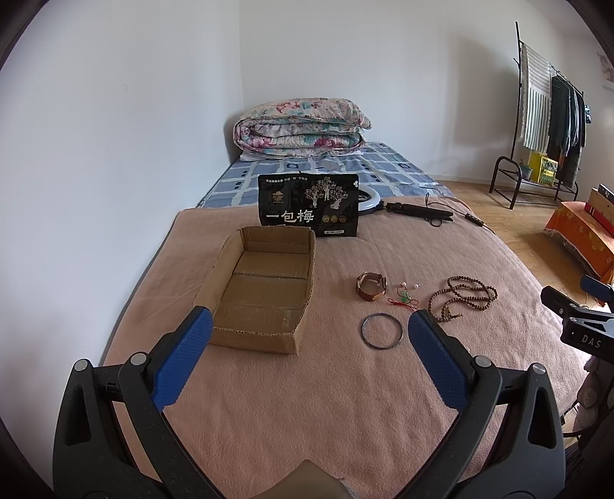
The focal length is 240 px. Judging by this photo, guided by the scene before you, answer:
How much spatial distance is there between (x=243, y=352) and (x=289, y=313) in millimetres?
101

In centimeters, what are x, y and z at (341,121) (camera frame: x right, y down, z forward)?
(17.6, -63.2, 111.8)

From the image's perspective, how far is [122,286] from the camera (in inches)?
15.54

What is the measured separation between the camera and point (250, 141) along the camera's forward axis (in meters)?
1.143

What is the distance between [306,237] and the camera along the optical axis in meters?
0.496

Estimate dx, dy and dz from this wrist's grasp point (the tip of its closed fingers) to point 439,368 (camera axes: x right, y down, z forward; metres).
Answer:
(0.053, 0.015, -0.057)

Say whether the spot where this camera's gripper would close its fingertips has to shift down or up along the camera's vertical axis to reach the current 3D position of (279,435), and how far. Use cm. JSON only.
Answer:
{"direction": "down", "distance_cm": 20.8}

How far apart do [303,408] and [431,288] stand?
32.0 centimetres

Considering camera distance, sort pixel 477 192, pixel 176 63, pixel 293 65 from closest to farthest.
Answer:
pixel 176 63
pixel 293 65
pixel 477 192

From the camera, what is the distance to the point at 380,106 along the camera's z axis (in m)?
1.501

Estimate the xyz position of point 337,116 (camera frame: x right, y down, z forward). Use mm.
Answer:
(152, -645, 1097)

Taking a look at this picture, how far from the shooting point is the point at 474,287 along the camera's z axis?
1.319ft

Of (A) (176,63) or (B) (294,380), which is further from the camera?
(A) (176,63)

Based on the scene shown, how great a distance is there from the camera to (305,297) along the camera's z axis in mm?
396

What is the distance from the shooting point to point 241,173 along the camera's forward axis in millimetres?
1075

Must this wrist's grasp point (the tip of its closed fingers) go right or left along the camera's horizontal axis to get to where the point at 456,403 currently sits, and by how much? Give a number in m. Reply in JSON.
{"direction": "right", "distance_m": 0.053}

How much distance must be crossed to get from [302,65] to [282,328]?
5.490 feet

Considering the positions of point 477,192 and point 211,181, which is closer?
point 211,181

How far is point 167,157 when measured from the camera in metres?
0.592

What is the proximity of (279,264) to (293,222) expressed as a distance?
12.0 centimetres

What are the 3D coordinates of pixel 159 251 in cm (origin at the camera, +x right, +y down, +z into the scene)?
(-39.9, 2.5, 54.9)

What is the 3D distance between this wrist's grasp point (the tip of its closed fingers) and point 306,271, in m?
0.335

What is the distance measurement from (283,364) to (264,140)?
112.8cm

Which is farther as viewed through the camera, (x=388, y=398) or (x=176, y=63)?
(x=176, y=63)

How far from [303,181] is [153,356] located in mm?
501

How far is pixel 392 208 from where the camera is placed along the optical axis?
663mm

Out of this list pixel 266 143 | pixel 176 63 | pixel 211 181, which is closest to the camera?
pixel 176 63
